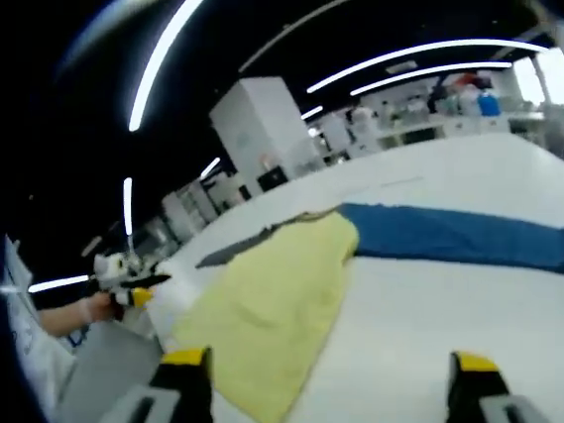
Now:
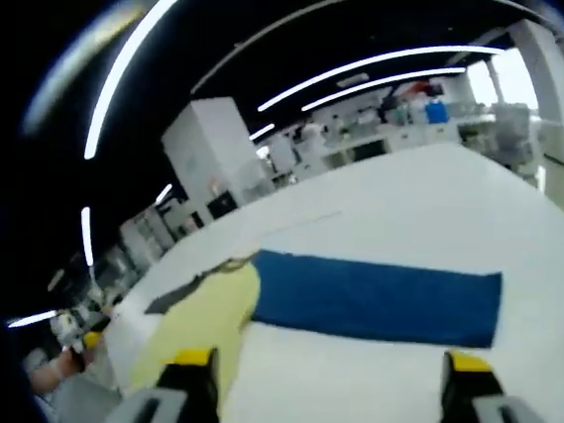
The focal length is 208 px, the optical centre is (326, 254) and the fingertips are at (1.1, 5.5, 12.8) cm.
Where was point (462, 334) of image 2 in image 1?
[552, 263]
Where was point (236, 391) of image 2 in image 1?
[342, 321]
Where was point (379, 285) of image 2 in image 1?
[475, 228]
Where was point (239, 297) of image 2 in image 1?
[331, 239]
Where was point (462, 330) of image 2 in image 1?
[551, 260]
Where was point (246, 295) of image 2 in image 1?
[341, 236]
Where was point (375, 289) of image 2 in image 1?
[472, 230]
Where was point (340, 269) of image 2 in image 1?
[437, 216]
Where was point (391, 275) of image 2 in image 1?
[486, 221]
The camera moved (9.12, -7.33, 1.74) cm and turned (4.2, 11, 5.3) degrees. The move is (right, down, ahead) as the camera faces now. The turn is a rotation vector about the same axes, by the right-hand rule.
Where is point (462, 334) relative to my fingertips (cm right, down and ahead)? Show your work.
In image 1: (552, 263)
Lens distortion: too large to triangulate
Depth ~ 14.6 cm
Right of the camera ~ 12.0 cm
Down from the camera ~ 7.0 cm
From the fingertips = (right, down, depth) - fingertips = (12.0, 7.0, 14.6) - (1.1, 5.5, 12.8) = (10.9, 1.5, 1.8) cm
Would closing now pinch that exact spot? no
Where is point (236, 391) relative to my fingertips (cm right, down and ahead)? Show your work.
In image 1: (342, 321)
Lens distortion: too large to triangulate
Depth ~ 18.3 cm
Right of the camera ~ -10.2 cm
Down from the camera ~ 15.6 cm
From the fingertips = (right, down, depth) - fingertips = (-10.2, 15.6, 18.3) - (1.1, 5.5, 12.8) = (-11.3, 10.1, 5.5) cm
Would closing now pinch that exact spot? no
